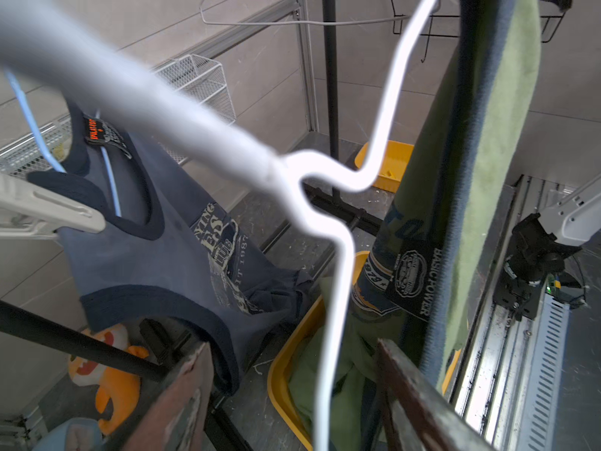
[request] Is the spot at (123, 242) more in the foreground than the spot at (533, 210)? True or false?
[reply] true
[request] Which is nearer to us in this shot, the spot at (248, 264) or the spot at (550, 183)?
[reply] spot at (248, 264)
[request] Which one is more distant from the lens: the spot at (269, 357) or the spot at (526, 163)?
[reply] spot at (526, 163)
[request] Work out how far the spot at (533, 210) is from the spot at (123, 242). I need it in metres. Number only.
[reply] 0.897
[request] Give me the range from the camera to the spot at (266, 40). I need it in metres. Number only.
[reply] 0.760
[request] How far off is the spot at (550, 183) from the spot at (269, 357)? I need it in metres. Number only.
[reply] 0.866
